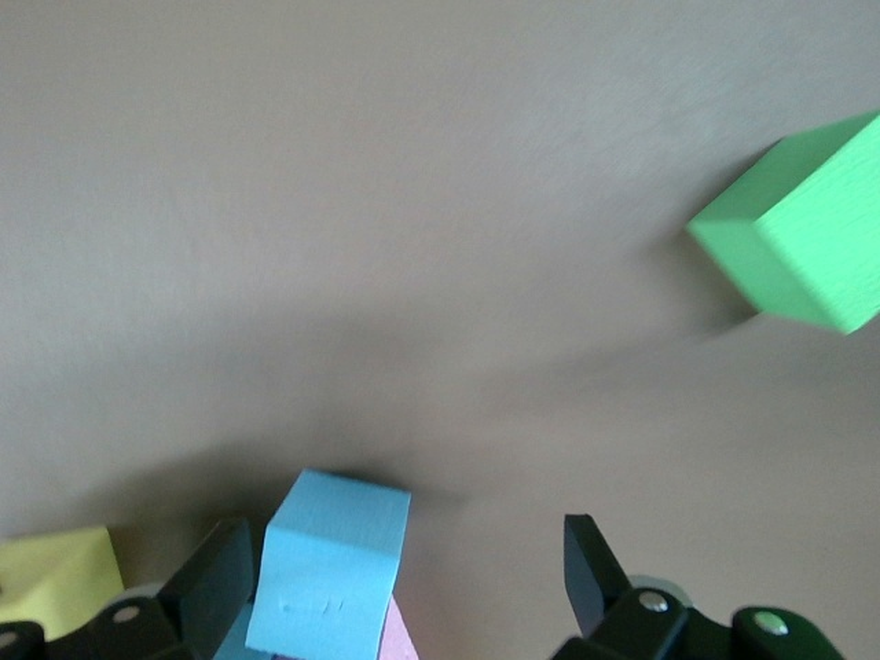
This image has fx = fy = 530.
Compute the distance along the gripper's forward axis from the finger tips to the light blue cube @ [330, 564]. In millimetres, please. 52
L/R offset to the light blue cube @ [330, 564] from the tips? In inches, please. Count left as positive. 1.4
